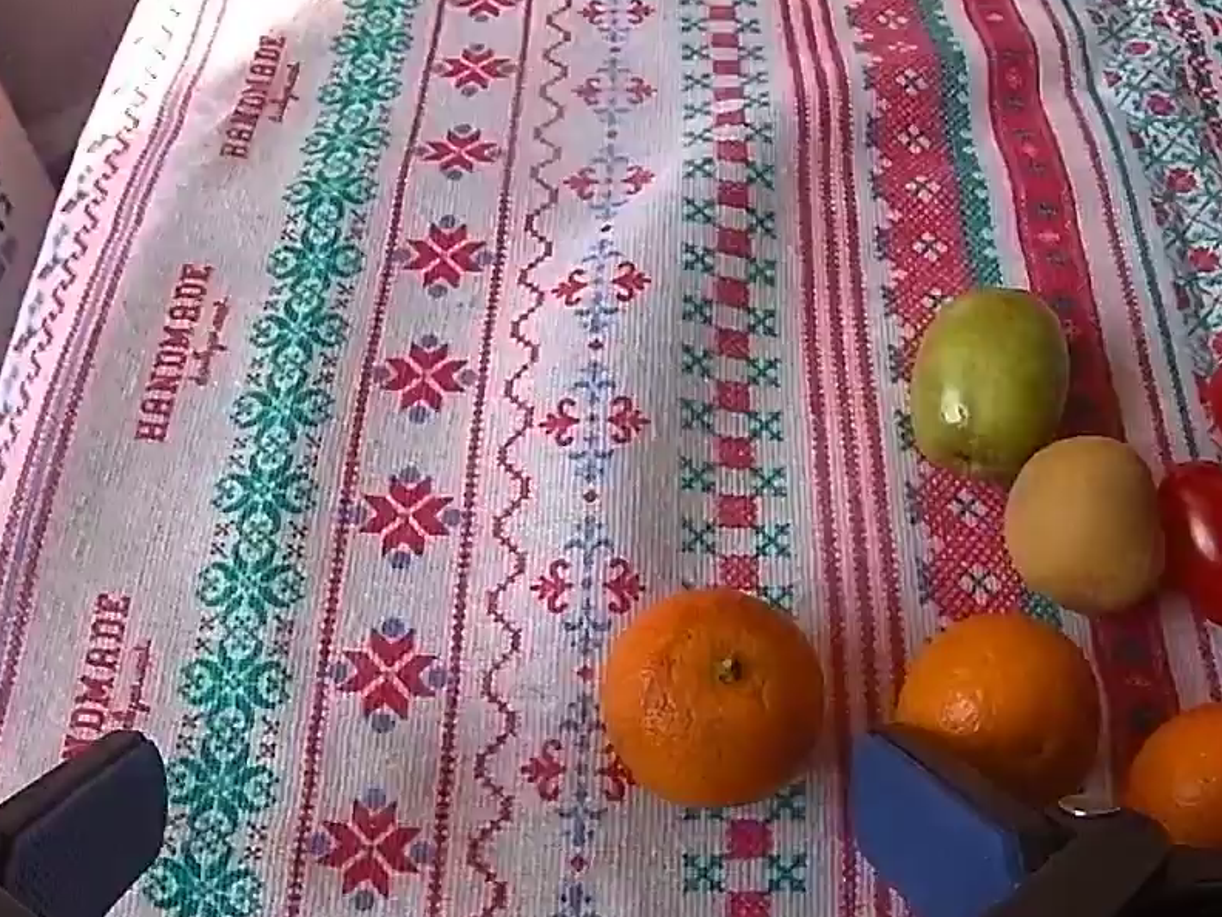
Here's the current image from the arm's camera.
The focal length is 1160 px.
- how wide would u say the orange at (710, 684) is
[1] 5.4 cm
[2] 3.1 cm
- 2
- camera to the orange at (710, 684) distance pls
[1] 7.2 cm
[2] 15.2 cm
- 2
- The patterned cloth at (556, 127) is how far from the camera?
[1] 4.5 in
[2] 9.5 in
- 2
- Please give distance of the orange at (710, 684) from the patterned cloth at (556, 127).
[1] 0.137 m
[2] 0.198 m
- 1
